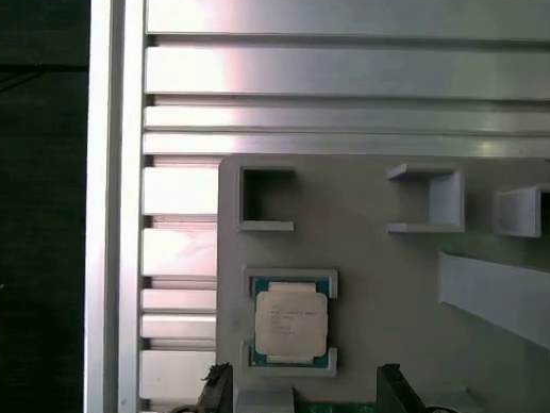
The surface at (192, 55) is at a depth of 11.0 inches.
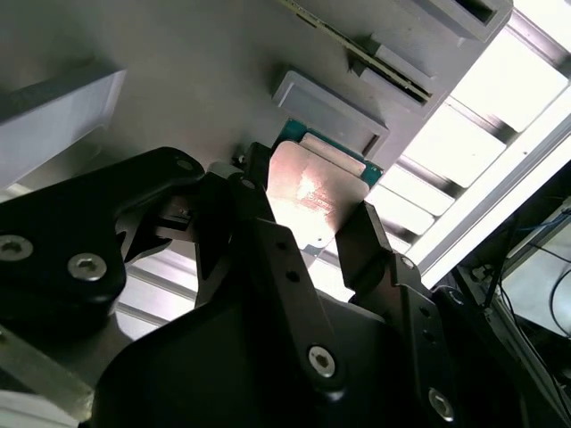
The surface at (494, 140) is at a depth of 7.5 inches.
